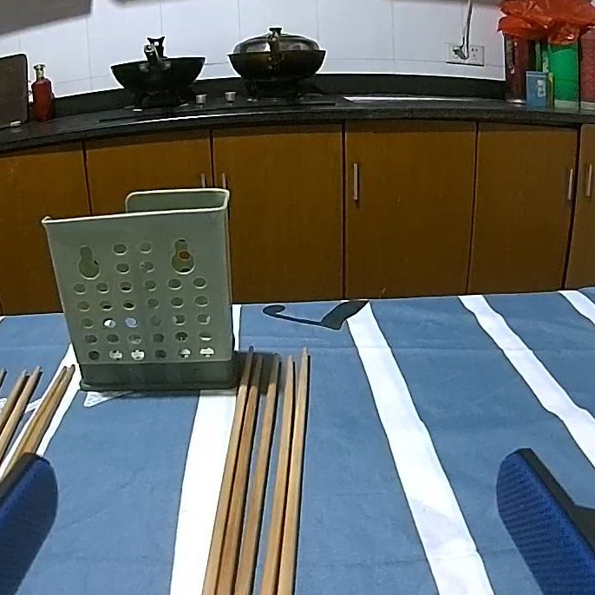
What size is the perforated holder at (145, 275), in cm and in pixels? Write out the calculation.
Actual span ≈ 15.6 cm
Edge pixels: (134, 192), (144, 389)
Span in pixels = sqrt((144 - 134)^2 + (389 - 192)^2) = 197 px
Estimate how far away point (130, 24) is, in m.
1.785
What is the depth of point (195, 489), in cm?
30.7
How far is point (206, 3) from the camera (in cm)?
177.3
